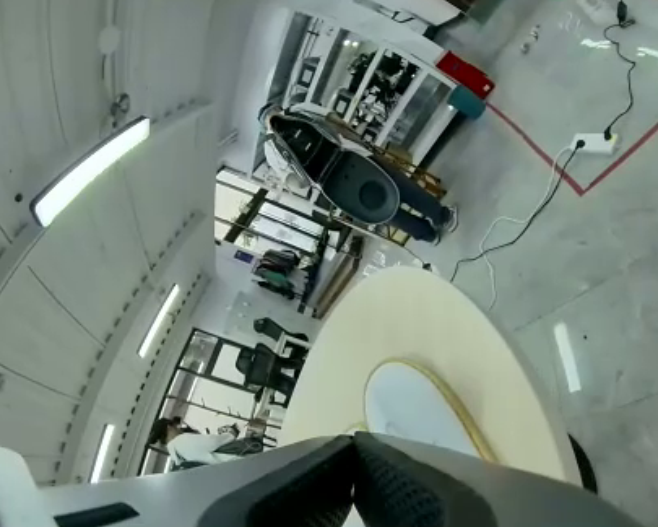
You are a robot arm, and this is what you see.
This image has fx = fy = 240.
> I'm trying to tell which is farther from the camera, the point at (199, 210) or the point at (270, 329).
point at (199, 210)
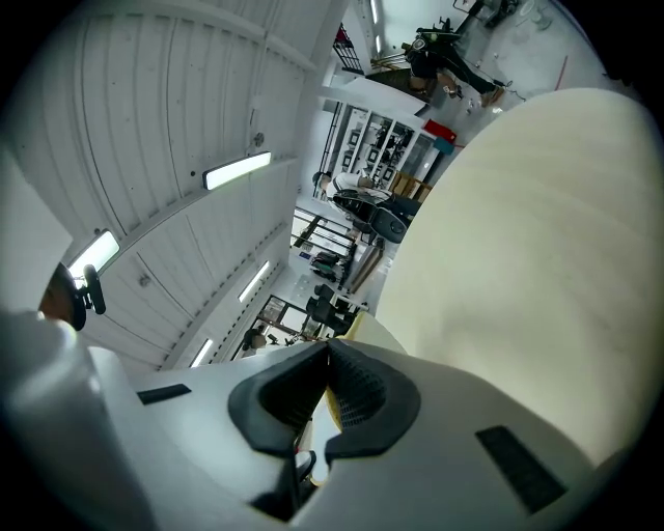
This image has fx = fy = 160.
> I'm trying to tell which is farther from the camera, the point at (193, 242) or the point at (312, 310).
point at (312, 310)
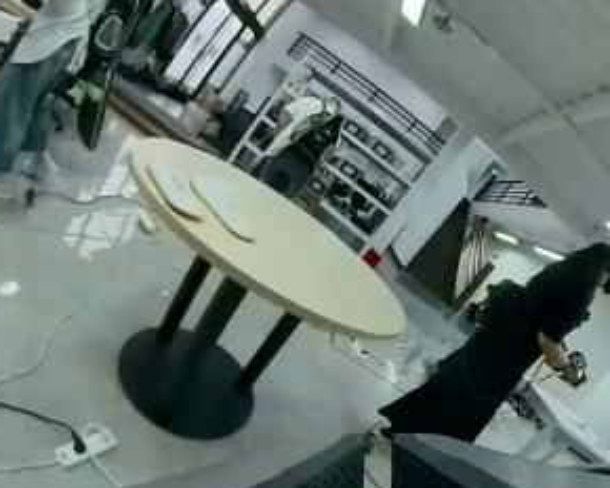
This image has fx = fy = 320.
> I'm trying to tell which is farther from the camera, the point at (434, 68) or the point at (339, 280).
point at (434, 68)
